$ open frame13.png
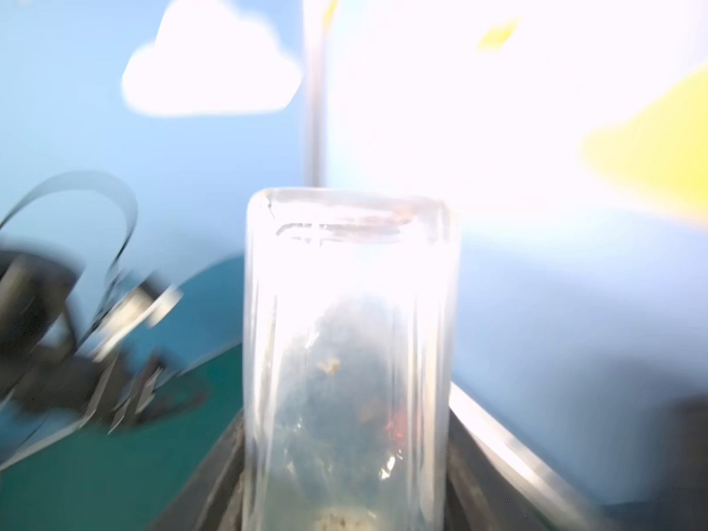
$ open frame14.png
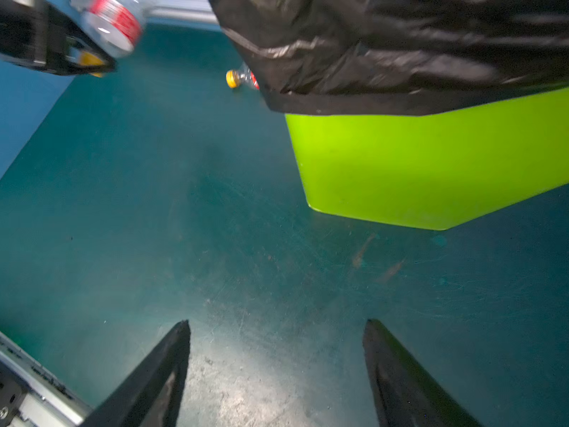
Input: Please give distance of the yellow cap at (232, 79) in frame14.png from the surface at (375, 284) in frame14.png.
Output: 45.5 centimetres
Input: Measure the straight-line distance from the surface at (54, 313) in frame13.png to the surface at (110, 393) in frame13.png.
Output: 8.5 centimetres
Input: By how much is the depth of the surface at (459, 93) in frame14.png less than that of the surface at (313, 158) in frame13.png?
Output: 58.7 centimetres
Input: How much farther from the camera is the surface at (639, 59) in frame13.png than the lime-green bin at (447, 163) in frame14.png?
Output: 8.5 centimetres
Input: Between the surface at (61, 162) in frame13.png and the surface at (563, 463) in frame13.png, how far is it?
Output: 88.8 centimetres
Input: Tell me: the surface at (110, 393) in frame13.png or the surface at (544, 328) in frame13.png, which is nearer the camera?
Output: the surface at (110, 393) in frame13.png
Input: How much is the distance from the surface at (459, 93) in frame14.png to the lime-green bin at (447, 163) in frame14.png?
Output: 9.6 centimetres
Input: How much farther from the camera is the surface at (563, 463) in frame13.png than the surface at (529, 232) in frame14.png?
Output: 14.2 centimetres
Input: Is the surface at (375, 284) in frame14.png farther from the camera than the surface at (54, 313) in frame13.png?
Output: yes
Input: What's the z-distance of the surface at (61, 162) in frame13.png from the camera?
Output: 42.1 centimetres
